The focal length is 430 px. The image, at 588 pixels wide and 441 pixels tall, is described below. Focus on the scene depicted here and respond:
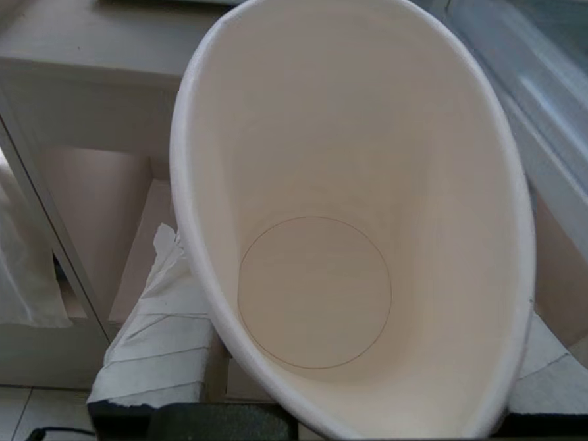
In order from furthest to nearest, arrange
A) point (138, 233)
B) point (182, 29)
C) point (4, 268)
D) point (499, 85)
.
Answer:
point (138, 233) > point (4, 268) > point (182, 29) > point (499, 85)

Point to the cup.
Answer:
(350,183)

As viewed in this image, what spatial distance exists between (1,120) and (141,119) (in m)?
0.146

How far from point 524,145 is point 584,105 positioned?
0.042 metres

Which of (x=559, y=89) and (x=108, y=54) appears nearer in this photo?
(x=559, y=89)

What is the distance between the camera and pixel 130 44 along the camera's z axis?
381mm

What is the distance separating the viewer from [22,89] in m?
0.382

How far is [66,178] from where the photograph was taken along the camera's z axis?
1.747 feet

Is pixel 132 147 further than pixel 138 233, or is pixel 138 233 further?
pixel 138 233

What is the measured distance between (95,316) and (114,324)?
0.117 feet

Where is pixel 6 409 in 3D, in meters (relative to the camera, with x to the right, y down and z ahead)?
(-0.668, 0.438, 0.970)

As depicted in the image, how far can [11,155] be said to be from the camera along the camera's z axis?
45.2 centimetres

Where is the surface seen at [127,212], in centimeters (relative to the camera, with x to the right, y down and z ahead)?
(-30.9, -1.4, 78.7)

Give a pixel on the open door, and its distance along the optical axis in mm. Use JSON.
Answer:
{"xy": [587, 170], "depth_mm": 247}

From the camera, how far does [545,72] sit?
0.288 metres

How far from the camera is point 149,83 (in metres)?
0.369

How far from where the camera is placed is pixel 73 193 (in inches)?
22.00

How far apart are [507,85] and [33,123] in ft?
1.389

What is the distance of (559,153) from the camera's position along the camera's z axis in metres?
0.267
